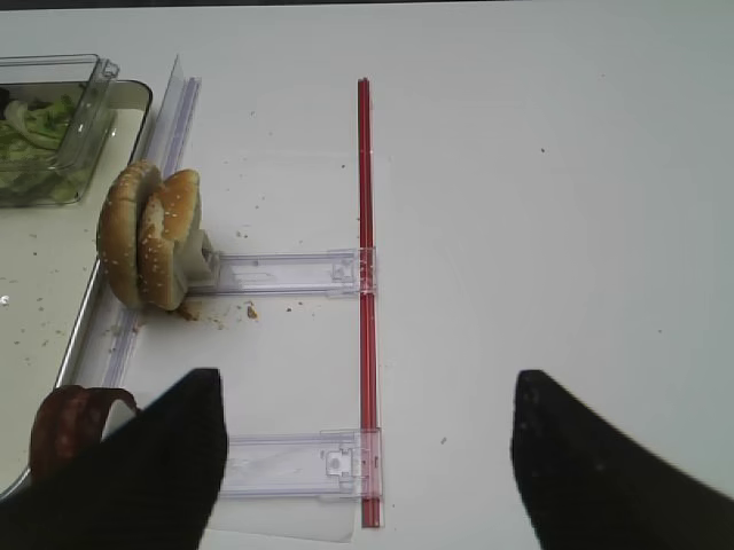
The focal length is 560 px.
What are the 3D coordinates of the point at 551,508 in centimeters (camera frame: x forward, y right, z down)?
(10.0, 3.2, 4.4)

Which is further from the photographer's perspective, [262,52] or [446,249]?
[262,52]

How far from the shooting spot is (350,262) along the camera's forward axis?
0.41 meters

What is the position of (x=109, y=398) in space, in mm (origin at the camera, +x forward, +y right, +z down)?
(293, -135, 73)

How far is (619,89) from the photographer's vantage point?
53.1 centimetres

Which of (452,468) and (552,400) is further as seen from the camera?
(452,468)

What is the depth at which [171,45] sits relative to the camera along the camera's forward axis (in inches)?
22.87

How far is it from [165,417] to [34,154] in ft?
1.51

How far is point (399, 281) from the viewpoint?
0.40 metres

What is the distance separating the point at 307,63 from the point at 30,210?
0.928 feet

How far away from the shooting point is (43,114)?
491 mm

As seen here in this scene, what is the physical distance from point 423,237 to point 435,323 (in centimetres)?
7.5

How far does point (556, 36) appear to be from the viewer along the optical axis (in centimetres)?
58.5

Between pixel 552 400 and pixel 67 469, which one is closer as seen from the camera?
pixel 67 469

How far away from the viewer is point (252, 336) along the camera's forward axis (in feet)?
1.24

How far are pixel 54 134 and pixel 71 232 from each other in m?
0.10

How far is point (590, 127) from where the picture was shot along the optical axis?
19.67 inches

